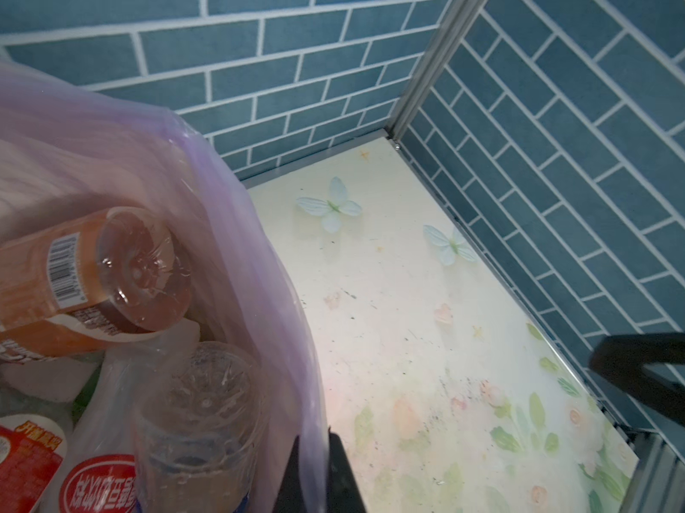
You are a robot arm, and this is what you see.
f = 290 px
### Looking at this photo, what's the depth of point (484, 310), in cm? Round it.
roughly 53 cm

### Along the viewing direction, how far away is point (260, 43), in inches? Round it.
roughly 13 in

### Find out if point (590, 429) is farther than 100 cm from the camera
no

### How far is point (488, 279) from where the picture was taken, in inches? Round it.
roughly 22 in

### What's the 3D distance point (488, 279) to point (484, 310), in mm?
roughly 65 mm

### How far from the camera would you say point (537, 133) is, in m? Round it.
roughly 0.51 m

